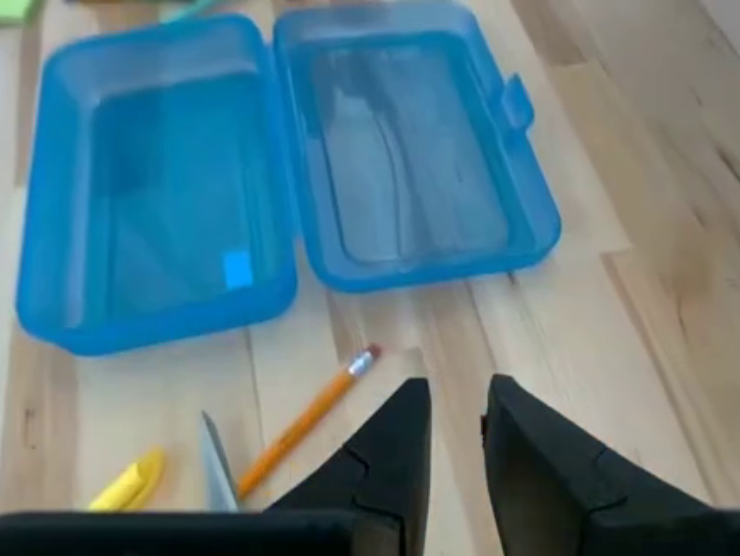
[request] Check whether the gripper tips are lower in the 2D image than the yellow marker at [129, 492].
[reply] No.
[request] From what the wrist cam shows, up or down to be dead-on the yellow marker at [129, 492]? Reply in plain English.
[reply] Shift down, then it points at the yellow marker at [129, 492].
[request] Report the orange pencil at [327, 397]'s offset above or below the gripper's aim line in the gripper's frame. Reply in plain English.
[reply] The up/down offset of the orange pencil at [327, 397] from the tool axis, in the gripper's own frame, is 8 cm down.
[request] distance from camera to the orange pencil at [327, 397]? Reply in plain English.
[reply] 27 cm or so.
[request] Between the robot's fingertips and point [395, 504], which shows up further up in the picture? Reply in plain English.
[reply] The robot's fingertips are further up in the picture.
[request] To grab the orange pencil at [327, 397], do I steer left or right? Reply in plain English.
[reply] My answer: left.
